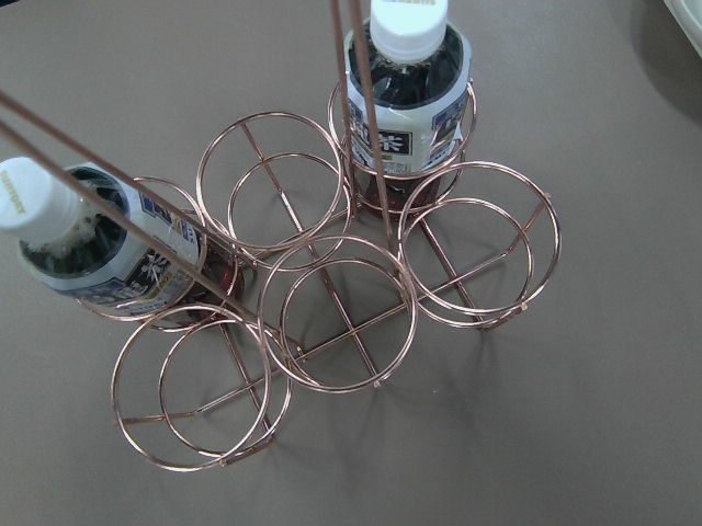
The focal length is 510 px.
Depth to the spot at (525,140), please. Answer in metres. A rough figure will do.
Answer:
approximately 0.42 metres
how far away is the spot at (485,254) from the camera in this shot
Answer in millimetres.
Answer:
approximately 398 millimetres
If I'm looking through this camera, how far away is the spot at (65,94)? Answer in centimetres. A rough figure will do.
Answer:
approximately 46 centimetres
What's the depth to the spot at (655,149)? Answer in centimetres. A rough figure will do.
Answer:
approximately 41 centimetres
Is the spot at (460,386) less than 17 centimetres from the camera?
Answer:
no
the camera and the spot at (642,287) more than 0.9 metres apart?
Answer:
no
